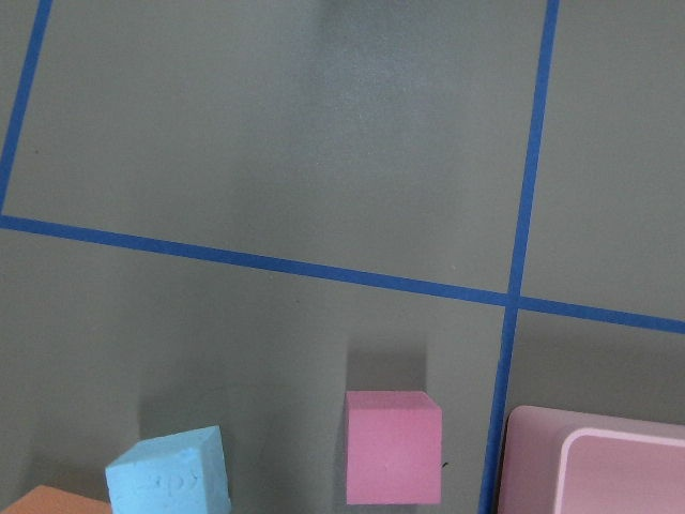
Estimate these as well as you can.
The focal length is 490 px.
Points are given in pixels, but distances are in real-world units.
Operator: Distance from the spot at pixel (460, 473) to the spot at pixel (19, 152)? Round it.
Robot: 16 inches
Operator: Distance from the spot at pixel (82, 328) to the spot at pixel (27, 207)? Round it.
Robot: 4 inches
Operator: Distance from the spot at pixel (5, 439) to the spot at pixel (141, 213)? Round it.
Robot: 8 inches
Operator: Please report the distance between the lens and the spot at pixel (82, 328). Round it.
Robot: 15 inches
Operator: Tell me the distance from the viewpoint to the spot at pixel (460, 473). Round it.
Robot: 15 inches
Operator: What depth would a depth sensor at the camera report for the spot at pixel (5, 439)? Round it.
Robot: 14 inches
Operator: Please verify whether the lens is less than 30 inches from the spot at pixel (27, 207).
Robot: yep
